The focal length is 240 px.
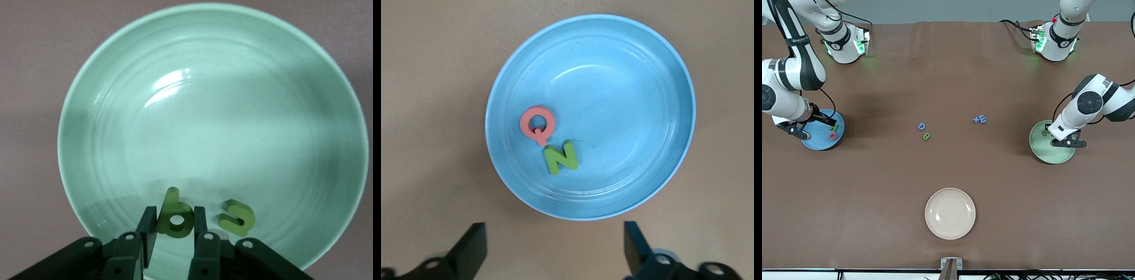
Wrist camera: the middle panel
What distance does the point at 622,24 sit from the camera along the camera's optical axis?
0.19m

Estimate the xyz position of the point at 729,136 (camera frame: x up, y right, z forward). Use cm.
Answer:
(0.4, 18.6, 26.9)

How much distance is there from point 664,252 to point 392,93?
0.36 metres

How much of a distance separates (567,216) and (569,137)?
8.5cm

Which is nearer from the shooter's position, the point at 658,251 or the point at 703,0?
the point at 703,0

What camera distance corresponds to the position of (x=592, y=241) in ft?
0.97

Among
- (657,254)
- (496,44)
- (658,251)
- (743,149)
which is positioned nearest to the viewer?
(657,254)

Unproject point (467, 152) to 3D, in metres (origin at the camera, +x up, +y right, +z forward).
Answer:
(-0.013, -0.100, 0.238)

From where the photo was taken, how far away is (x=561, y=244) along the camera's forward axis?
0.29 m

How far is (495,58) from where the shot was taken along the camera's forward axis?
0.21 metres

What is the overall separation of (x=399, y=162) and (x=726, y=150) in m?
0.35

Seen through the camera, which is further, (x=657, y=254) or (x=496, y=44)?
(x=496, y=44)

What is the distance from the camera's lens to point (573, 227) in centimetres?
28.6

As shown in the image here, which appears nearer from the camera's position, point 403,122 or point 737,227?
point 403,122

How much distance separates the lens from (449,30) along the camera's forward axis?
0.20 m

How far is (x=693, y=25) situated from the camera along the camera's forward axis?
0.22m

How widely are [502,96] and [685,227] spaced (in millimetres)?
279

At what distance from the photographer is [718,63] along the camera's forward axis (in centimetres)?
23.8

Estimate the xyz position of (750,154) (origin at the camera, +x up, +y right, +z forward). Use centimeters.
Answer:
(-1.7, 21.8, 28.1)

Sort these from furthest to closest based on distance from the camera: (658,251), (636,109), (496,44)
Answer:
(658,251) > (636,109) > (496,44)

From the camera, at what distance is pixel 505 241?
11.06 inches

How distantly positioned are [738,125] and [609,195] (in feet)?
0.54

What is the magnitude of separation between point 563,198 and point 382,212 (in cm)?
18.8
